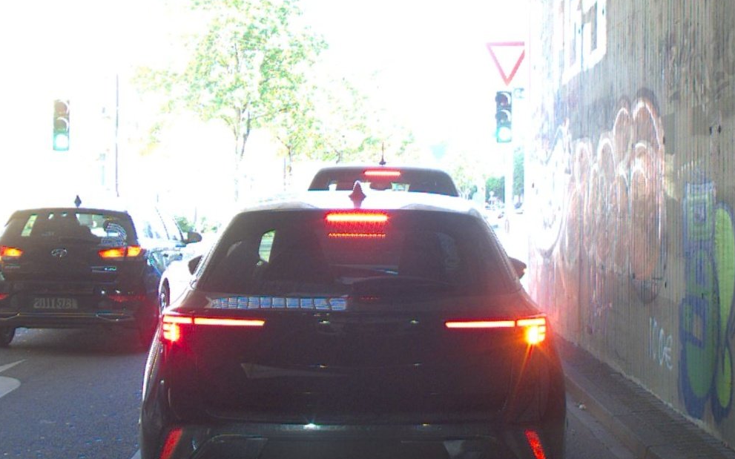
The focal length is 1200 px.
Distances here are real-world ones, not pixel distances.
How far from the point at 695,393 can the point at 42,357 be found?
6295mm

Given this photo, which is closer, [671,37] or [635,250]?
[671,37]

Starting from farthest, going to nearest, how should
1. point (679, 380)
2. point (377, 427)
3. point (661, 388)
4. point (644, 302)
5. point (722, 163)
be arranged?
1. point (644, 302)
2. point (661, 388)
3. point (679, 380)
4. point (722, 163)
5. point (377, 427)

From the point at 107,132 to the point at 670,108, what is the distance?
53.4 m

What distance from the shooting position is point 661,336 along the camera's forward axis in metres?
8.85

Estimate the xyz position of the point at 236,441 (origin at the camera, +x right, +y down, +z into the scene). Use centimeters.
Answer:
(-49, 76, 454)

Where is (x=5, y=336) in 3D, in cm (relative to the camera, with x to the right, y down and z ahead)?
(-355, 100, 1194)

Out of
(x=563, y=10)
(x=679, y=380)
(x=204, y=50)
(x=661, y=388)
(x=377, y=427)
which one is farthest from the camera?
(x=204, y=50)

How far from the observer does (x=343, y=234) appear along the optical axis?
200 inches

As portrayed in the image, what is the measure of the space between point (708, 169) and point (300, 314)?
155 inches

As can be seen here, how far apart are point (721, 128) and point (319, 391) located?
385 cm

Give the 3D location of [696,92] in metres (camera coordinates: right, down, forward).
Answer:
(2.19, -0.87, 7.88)

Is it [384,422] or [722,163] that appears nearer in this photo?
[384,422]

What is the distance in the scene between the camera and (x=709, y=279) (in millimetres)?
7624

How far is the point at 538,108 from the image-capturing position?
49.1 ft

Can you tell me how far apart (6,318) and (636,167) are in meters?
6.08

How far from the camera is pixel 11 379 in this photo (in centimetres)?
1000

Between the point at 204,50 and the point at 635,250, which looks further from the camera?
the point at 204,50

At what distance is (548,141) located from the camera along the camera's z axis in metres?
14.3

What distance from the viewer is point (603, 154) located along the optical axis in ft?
35.9

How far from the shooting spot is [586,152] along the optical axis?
38.7 ft

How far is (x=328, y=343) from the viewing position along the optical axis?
457cm

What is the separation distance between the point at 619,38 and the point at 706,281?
3.23 meters
